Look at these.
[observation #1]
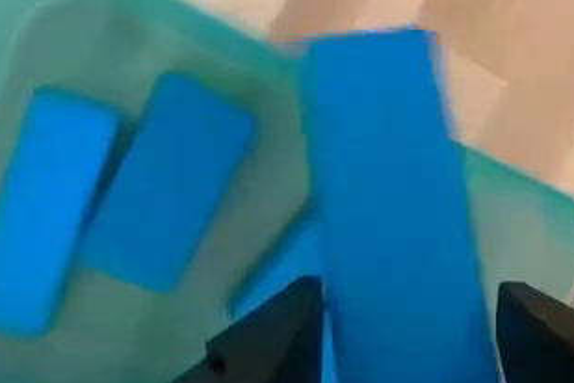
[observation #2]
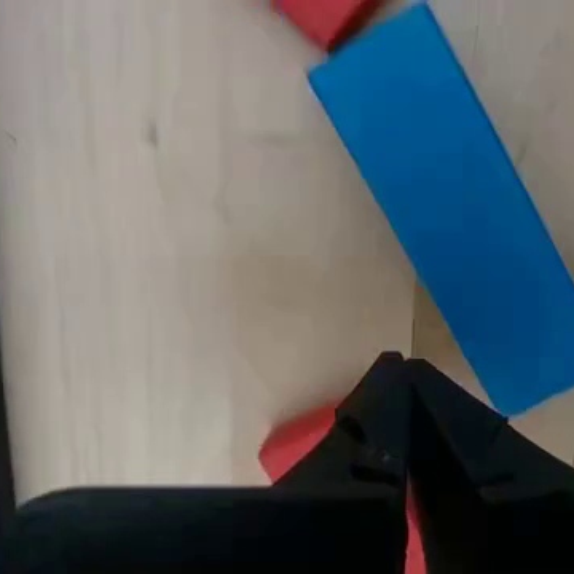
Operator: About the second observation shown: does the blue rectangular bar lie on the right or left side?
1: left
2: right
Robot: 2
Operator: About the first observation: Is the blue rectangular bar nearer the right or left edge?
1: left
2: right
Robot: 1
